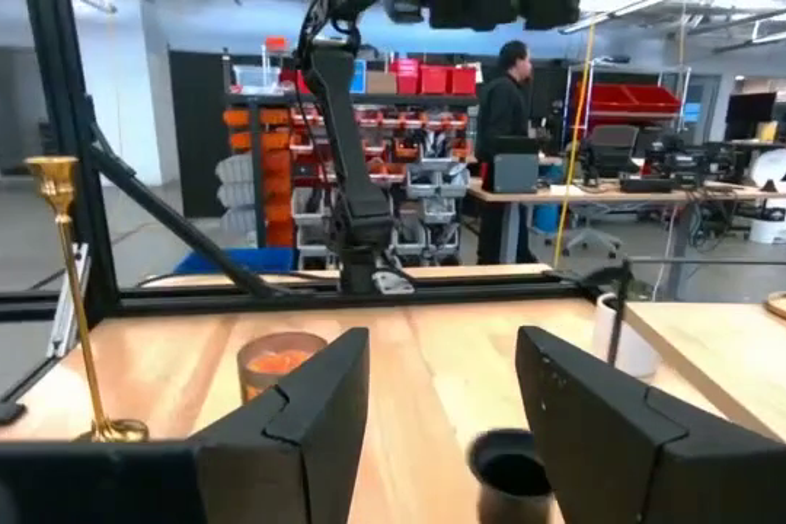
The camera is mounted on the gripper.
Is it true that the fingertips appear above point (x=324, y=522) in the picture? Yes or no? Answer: Yes
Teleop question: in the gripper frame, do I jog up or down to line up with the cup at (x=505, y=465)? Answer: Down
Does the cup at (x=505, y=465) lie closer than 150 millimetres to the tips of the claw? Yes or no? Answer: Yes
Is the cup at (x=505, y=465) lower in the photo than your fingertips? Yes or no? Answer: Yes
